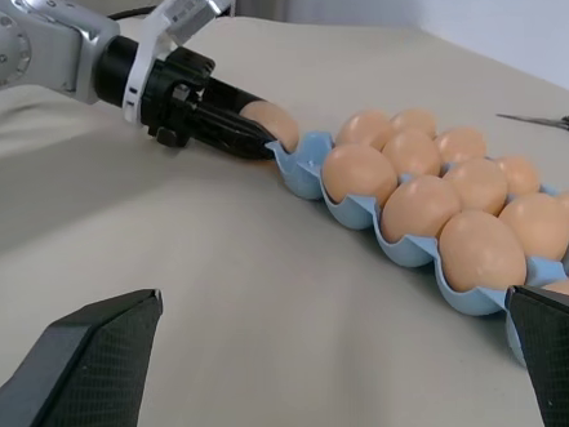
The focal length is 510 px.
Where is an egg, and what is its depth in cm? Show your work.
Position in the image: (480, 250)
Opposite edges: (440, 251), (521, 249)
Apparent size = √((521 − 440)² + (251 − 249)²) = 81 px
Real size ≈ 4.3 cm
Distance = focal length × real size ÷ apparent size = 510 × 4.3 ÷ 81 = 27.1 cm
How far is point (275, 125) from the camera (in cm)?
36.5
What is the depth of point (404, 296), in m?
0.29
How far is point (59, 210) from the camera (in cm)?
31.8
